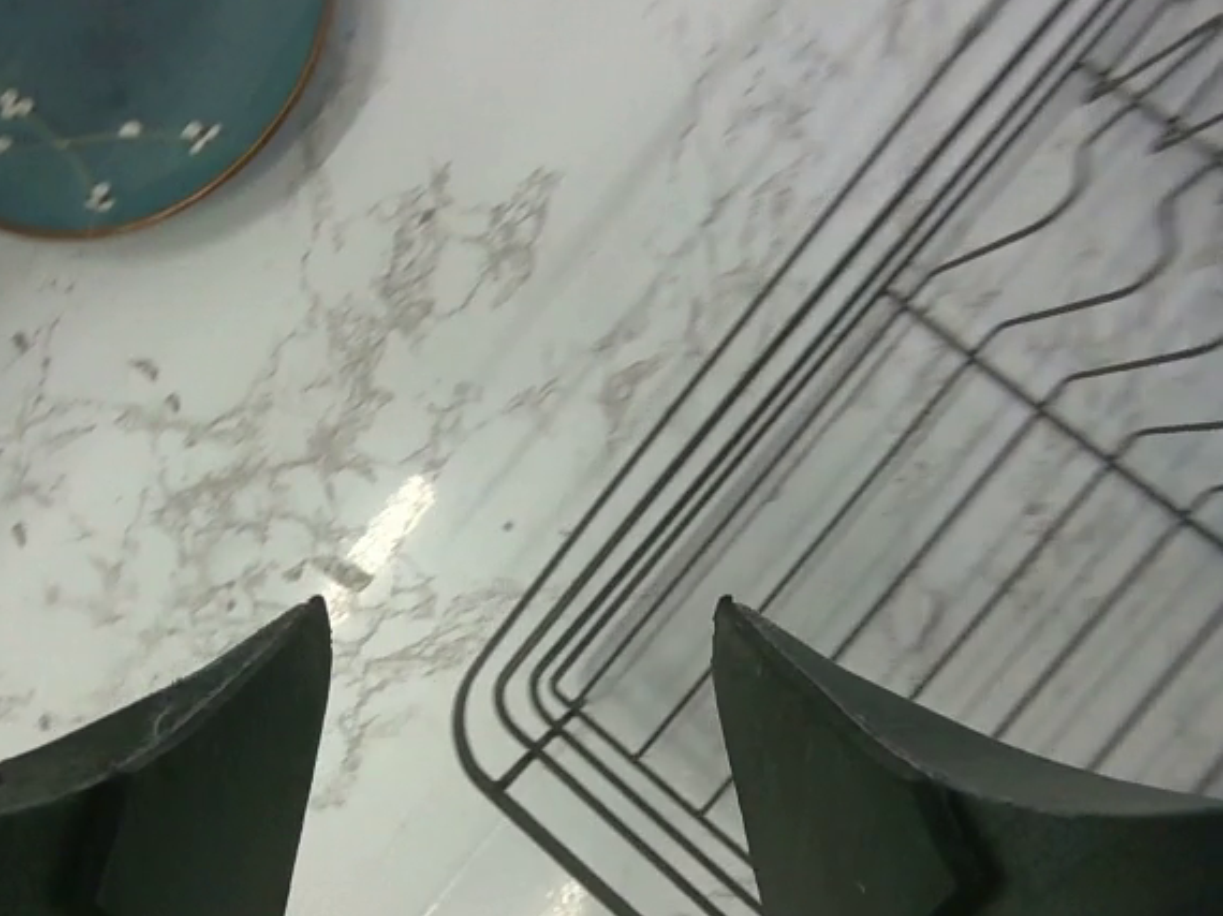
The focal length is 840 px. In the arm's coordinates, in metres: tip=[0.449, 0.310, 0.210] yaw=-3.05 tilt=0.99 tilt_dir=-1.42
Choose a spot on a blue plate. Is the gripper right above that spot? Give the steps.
Blue plate: at (56, 112)
Going straight down, the gripper lands at: (573, 621)
Gap right in the picture ≈ -0.222 m
Gap up in the picture ≈ 0.224 m
Picture right, in the arm's axes = (cos(yaw), sin(yaw)) = (cos(-3.05), sin(-3.05)) = (-0.996, -0.091)
Picture up, in the arm's axes = (-sin(yaw), cos(yaw)) = (0.091, -0.996)
Move = gap right × picture right + gap up × picture up = -0.222 × (-0.996, -0.091) + 0.224 × (0.091, -0.996) = (0.241, -0.203) m
Target = tip + move = (0.449, 0.310) + (0.241, -0.203) = (0.690, 0.107) m
Distance to move = √(0.241² + (-0.203)²) = 0.315 m
Lined up (within 0.02 m)? 0.315 ≥ 0.02, so no
